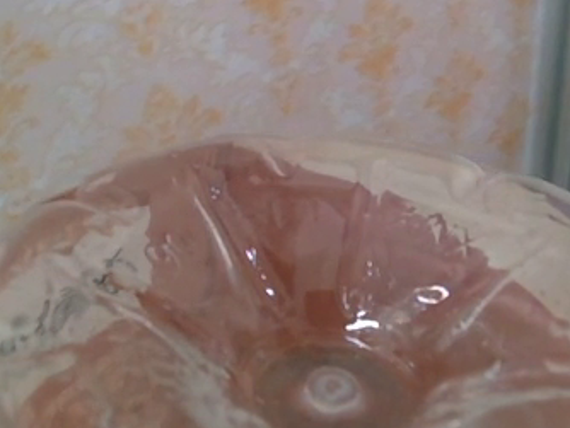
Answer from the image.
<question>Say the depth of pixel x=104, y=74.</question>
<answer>28.5 cm</answer>
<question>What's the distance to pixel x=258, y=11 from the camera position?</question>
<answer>32.2 cm</answer>
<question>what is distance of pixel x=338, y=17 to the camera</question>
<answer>35.7 cm</answer>
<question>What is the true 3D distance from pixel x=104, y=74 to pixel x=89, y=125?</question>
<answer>2.3 cm</answer>
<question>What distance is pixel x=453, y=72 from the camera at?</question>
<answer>44.3 cm</answer>
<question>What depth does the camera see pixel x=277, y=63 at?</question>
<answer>34.3 cm</answer>
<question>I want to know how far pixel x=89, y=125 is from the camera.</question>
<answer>29.0 cm</answer>
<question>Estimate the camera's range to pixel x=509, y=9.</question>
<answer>45.4 cm</answer>
